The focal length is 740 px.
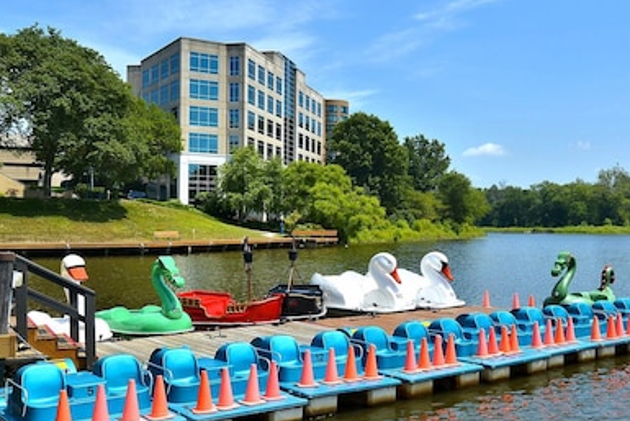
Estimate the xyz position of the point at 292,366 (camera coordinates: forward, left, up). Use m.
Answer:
(13.91, 0.42, -2.90)

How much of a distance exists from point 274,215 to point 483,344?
62.5 m

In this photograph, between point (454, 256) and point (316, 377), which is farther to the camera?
point (454, 256)

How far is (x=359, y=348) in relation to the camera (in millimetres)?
15294

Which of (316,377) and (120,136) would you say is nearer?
(316,377)

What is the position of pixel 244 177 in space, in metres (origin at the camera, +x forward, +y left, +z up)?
(73.33, 6.85, 3.22)

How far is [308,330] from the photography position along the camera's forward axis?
1895 centimetres

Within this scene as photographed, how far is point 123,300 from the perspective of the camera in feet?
96.5

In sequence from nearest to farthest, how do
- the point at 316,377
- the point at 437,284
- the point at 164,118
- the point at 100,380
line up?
the point at 100,380 < the point at 316,377 < the point at 437,284 < the point at 164,118

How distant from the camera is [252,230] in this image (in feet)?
237

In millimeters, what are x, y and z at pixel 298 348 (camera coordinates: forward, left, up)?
(14470, 306, -2674)

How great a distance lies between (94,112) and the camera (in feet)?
202

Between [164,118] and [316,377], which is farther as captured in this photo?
[164,118]

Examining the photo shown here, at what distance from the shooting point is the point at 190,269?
43509mm

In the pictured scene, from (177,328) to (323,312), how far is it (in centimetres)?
478

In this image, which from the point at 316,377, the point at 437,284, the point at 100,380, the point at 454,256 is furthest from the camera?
the point at 454,256

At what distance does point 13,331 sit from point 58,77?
50.8 meters

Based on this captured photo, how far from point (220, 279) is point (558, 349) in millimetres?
23083

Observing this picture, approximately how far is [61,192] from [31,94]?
23671mm

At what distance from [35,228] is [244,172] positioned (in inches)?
910

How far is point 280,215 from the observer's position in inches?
3044

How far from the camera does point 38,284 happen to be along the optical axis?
3400 centimetres

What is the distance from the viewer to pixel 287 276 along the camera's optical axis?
129ft
